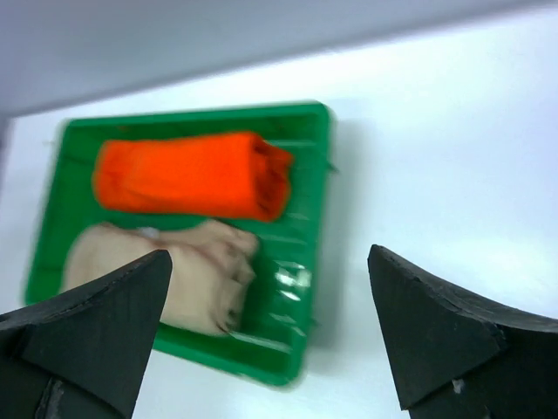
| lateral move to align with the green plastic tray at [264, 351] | left 0.4 inches |
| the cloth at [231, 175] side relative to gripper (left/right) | left |
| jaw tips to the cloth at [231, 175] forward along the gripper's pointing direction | 5.9 inches |
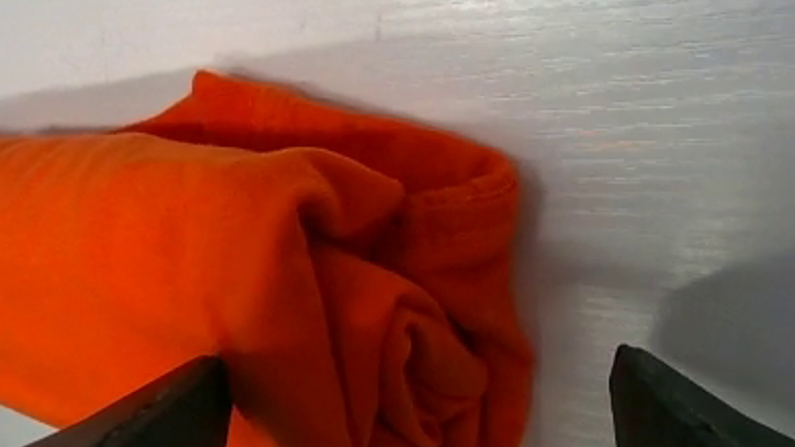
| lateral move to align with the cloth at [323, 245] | left 0.7 inches |
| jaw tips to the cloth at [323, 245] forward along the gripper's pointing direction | 0.5 inches |
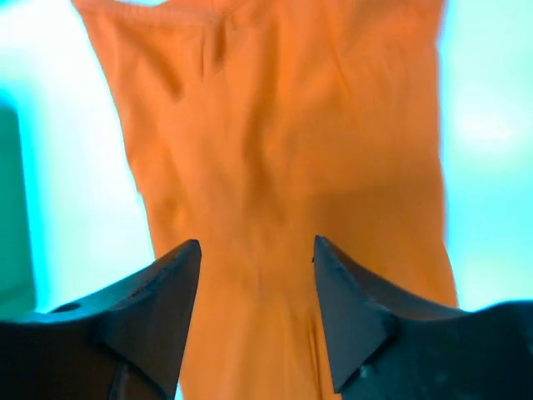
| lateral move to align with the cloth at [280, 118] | right 0.5 inches |
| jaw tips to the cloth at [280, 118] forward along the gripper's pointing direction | 3.7 inches |
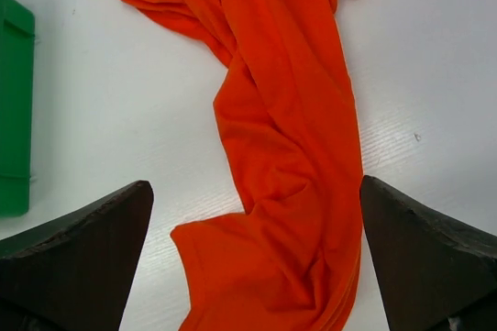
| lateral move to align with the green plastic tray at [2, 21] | left 9.5 inches |
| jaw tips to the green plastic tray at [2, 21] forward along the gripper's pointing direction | 8.7 inches |
